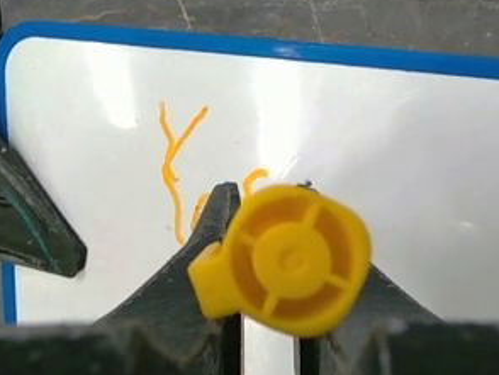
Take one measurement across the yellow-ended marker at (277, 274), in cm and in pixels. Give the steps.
Real size ≈ 1.6 cm
Edge pixels: (267, 325), (296, 187)
Apparent size = √((296 - 267)² + (325 - 187)²) = 141 px
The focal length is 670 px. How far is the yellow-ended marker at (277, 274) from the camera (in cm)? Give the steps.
Distance from the camera = focal length × real size / apparent size = 670 × 1.6 / 141 = 7.6 cm
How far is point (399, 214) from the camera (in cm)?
20.5
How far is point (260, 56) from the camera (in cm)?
21.4
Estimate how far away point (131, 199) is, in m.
0.242
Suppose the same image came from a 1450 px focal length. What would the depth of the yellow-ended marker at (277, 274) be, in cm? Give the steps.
Distance from the camera = focal length × real size / apparent size = 1450 × 1.6 / 141 = 16.5 cm
